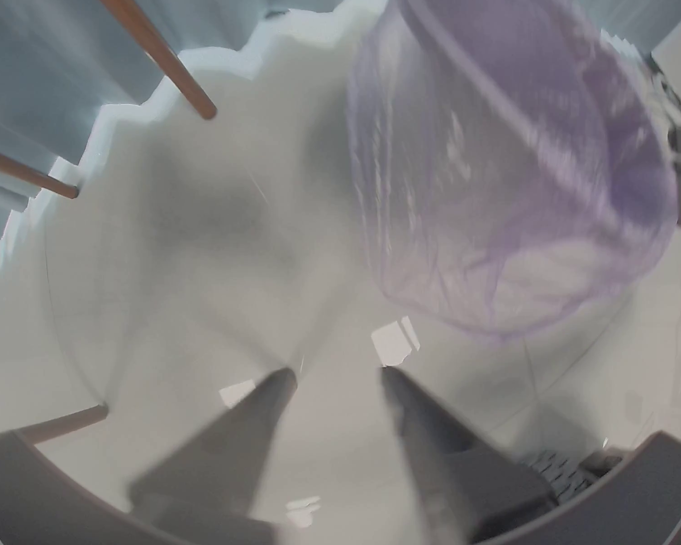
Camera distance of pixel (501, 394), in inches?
Looking through the camera, pixel (501, 394) is about 11.1 inches away.
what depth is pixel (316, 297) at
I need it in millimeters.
The camera sees pixel (316, 297) at a depth of 296 millimeters.
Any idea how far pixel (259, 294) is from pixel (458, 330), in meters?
The real-world distance between pixel (259, 294) and pixel (458, 330) is approximately 0.267 meters.
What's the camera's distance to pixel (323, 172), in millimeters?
The depth of pixel (323, 172) is 306 millimeters.
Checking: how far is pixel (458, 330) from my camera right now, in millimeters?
From where the picture was taken, pixel (458, 330) is about 290 millimeters away.
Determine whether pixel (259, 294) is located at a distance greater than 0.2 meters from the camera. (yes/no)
yes
